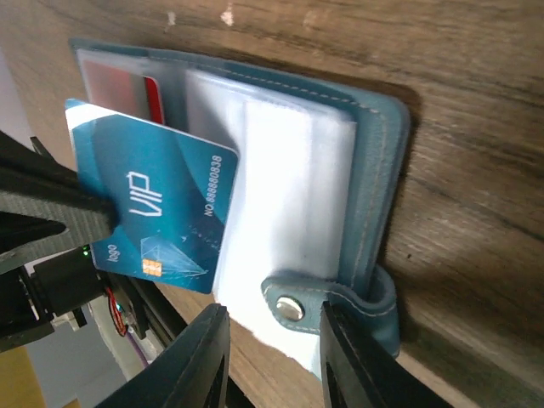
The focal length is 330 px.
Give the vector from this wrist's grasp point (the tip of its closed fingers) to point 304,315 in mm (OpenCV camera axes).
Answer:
(9, -1, 4)

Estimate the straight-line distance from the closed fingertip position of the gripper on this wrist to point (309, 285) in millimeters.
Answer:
15

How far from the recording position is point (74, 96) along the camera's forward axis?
246 mm

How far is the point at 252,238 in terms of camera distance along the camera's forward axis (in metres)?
0.110

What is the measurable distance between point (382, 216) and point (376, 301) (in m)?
0.023

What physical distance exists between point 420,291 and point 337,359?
2.6 centimetres

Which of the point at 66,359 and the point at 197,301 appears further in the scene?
the point at 66,359

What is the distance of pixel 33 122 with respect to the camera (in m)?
0.448

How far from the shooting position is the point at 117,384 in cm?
314.7

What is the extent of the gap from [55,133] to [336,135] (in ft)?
1.241

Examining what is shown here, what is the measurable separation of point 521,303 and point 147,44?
0.486 ft

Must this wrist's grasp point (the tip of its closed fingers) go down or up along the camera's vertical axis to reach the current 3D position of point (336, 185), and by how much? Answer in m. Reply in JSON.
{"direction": "up", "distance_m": 0.039}

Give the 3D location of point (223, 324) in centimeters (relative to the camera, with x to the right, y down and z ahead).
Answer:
(-1.2, 3.2, 8.7)

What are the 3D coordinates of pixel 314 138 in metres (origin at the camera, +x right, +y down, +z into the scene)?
(0.010, -0.015, 0.077)

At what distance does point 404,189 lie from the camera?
0.237 ft

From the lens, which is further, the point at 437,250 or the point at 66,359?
the point at 66,359

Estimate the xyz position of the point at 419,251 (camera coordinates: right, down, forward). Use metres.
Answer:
(0.034, 0.011, 0.075)

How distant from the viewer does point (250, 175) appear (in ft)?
0.324

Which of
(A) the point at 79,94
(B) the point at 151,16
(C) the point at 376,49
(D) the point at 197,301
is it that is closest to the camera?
(C) the point at 376,49

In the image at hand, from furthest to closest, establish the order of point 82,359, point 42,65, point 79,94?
point 82,359, point 42,65, point 79,94

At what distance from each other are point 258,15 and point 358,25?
0.100 ft

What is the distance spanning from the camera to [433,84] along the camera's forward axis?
60mm

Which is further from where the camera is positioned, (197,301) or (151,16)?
(197,301)

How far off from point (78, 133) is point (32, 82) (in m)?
0.329

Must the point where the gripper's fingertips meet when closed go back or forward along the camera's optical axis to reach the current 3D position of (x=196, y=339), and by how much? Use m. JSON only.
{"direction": "back", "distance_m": 0.025}

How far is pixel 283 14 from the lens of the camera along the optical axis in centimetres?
7.9

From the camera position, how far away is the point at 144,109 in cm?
12.5
